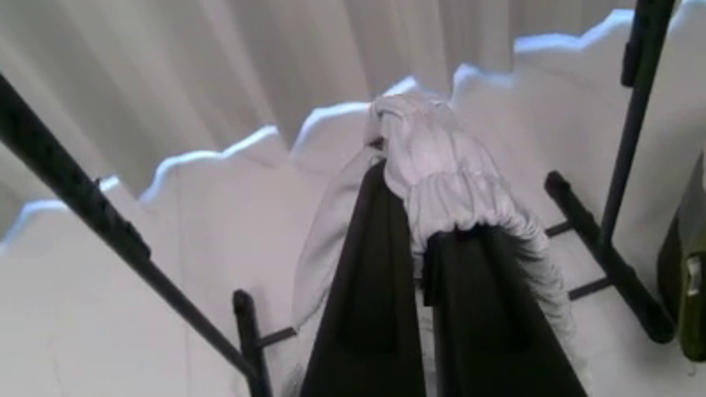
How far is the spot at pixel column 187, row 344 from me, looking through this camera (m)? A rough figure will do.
1.2
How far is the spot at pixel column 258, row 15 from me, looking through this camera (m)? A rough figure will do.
1.2
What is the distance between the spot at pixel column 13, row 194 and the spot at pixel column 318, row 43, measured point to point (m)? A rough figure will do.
0.9
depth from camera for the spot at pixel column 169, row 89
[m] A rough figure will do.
1.3
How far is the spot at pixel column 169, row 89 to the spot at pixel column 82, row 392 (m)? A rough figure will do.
0.7
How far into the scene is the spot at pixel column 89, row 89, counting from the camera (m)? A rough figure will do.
1.3
